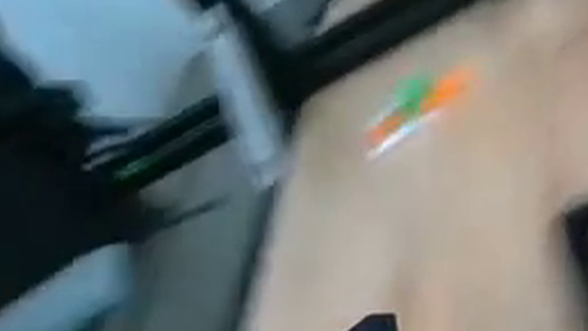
**Question:** what's the real distance pixel x=199, y=231 to pixel x=142, y=199
**Answer:** 152 mm.

**Question:** how far behind pixel x=470, y=147, depth-wise, is pixel x=142, y=199?
**Answer:** 301 mm.

**Question:** Which is the closer of the two, pixel x=586, y=252 or pixel x=493, y=327?
**Answer:** Pixel x=586, y=252.

**Question:** What is the direct line distance between pixel x=586, y=252 and pixel x=493, y=327?
**Answer:** 81 mm.

